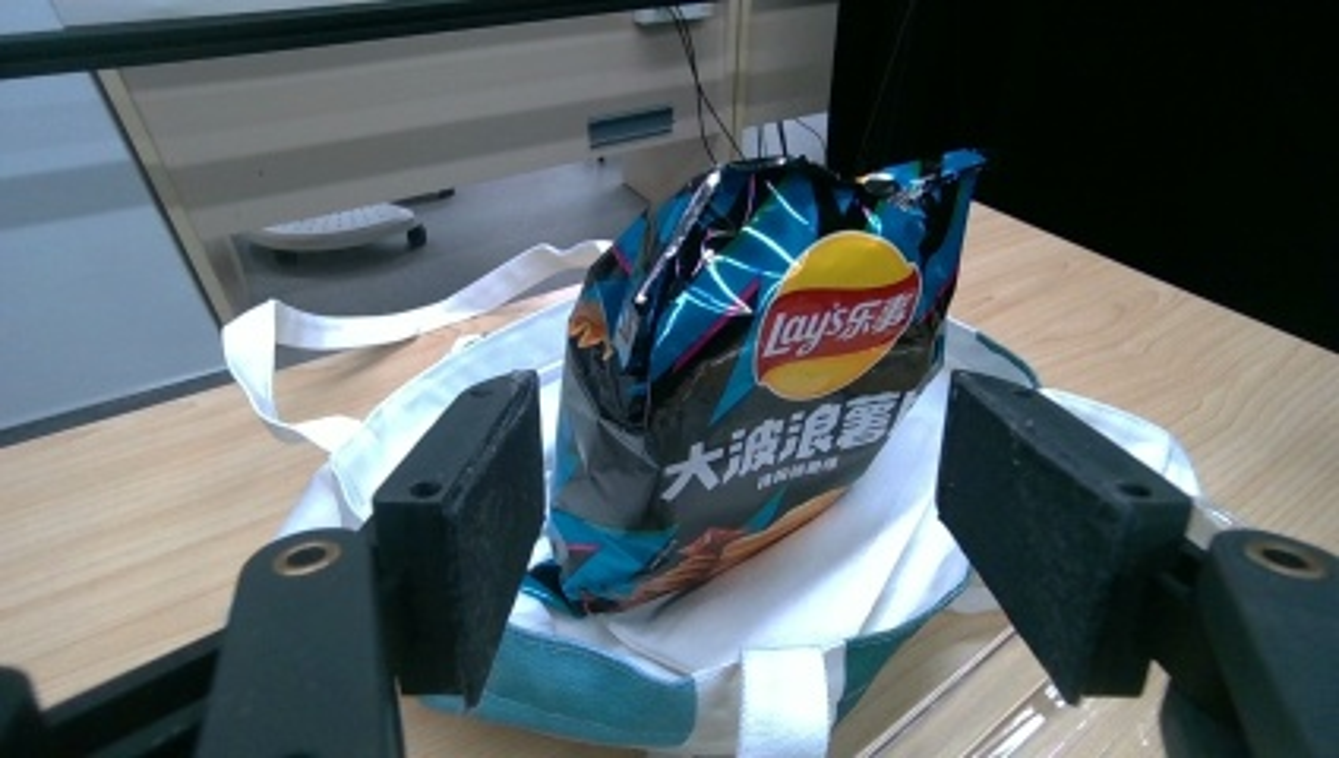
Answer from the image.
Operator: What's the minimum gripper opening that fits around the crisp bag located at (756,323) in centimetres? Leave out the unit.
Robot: 12.5
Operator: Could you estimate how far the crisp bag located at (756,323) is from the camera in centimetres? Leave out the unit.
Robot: 19.5
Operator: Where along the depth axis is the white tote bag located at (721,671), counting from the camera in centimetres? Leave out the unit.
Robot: 18.7
